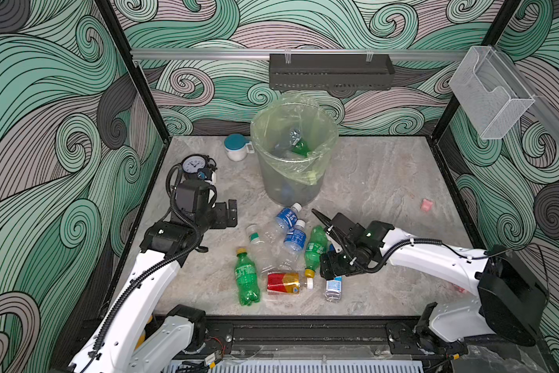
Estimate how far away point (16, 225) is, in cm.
59.1
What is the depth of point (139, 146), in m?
1.075
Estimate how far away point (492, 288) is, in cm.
41.5
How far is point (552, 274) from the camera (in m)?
0.732
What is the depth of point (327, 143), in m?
0.834
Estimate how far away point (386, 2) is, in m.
0.864
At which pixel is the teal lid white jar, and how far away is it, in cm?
(237, 147), 109.3 cm
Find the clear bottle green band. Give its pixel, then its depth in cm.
(263, 253), 89.4 cm
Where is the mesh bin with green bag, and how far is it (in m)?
(296, 180), 0.845 m
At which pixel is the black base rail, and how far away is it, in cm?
(260, 336), 76.5 cm
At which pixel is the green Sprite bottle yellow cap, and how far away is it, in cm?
(248, 287), 78.4 cm
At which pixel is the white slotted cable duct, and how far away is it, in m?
(219, 371), 0.709 m
